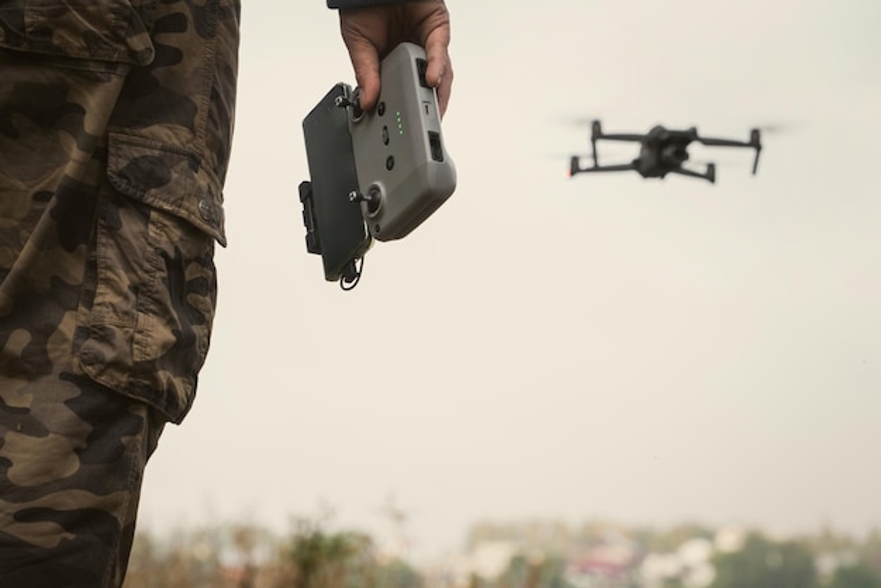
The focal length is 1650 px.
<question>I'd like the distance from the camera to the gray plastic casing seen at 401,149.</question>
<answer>About 1246 mm</answer>
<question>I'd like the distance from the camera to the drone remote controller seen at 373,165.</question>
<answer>About 1297 mm</answer>
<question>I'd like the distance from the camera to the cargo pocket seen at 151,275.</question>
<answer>About 1130 mm</answer>
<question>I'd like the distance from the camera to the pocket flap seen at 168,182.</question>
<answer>About 1148 mm</answer>
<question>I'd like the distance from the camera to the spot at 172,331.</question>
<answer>About 1134 mm</answer>
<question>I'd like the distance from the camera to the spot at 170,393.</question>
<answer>About 1130 mm</answer>
